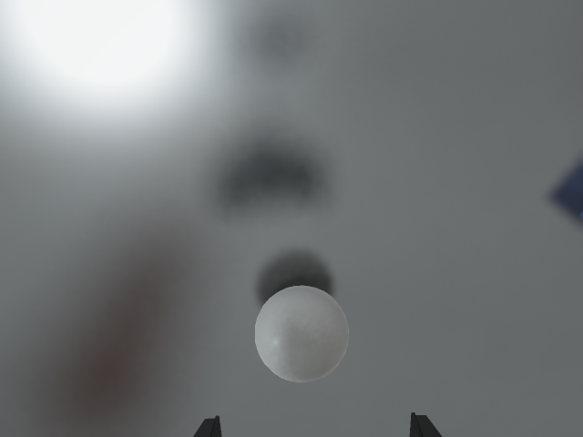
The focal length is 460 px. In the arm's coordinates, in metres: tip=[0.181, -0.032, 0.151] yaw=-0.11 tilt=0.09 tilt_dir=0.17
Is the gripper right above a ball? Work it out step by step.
Ball: at (301, 333)
Going straight down, the gripper lands at: (290, 270)
Offset right in the picture ~ 0.001 m
Offset up in the picture ~ -0.009 m
Picture right, in the arm's axes = (cos(yaw), sin(yaw)) = (cos(-0.11), sin(-0.11)) = (0.994, -0.110)
Picture up, in the arm's axes = (-sin(yaw), cos(yaw)) = (0.110, 0.994)
Move = offset right * picture right + offset up * picture up = 0.001 * (0.994, -0.110) + (-0.009) * (0.110, 0.994) = (0.000, -0.009) m
Goal = tip + move = (0.181, -0.032) + (0.000, -0.009) = (0.181, -0.041) m
Distance to move = sqrt(0.000**2 + (-0.009)**2) = 0.009 m
Lined up (within 0.02 m)? 0.009 < 0.02, so yes
